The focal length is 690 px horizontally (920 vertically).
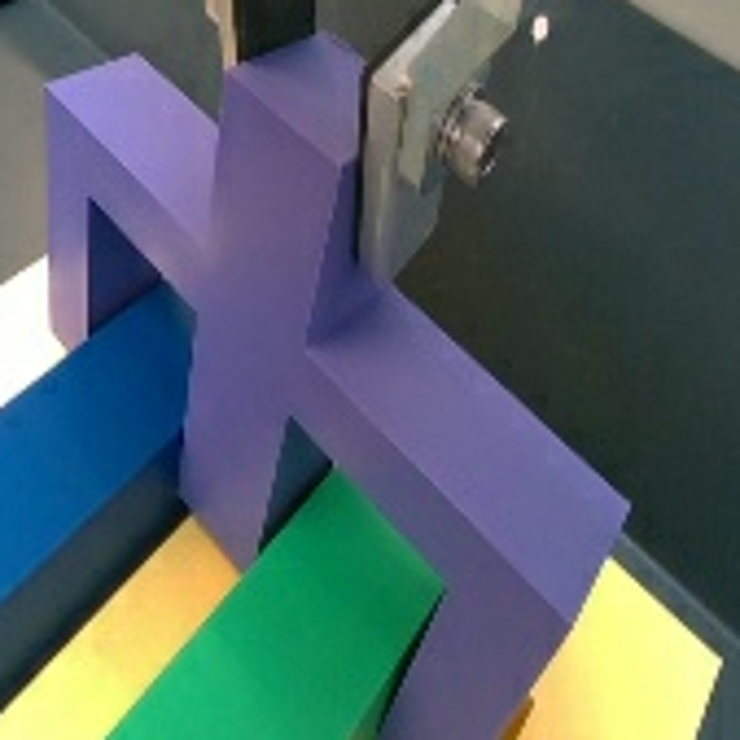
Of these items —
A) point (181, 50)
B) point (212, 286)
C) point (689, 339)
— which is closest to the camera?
point (212, 286)

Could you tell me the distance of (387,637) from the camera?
0.515 feet

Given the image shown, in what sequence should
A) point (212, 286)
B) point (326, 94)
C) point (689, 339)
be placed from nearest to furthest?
point (326, 94), point (212, 286), point (689, 339)

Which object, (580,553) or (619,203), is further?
(619,203)

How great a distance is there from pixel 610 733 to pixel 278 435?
107mm

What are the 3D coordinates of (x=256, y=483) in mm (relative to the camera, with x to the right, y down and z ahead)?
(-29, 22, 175)

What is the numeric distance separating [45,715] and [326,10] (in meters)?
0.254

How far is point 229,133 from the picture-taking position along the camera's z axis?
13.9 cm

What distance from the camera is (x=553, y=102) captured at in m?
0.270

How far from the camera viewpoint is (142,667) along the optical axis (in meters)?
0.172

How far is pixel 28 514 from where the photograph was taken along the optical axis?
15.8cm

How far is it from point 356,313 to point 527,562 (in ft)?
0.181

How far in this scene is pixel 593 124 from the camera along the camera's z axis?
0.865 ft

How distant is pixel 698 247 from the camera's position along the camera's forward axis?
0.835ft

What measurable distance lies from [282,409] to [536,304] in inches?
6.40

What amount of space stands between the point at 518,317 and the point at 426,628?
15.3 centimetres

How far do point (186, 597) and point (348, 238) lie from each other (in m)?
0.092

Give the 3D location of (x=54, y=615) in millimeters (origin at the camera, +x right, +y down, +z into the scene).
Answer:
(-80, 47, 168)

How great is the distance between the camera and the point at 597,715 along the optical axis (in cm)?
19.2

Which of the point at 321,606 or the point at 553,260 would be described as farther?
the point at 553,260

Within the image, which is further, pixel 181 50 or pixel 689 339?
pixel 181 50

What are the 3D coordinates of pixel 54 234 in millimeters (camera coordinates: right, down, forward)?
(-95, -31, 196)

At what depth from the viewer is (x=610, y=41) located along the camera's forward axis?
0.254m
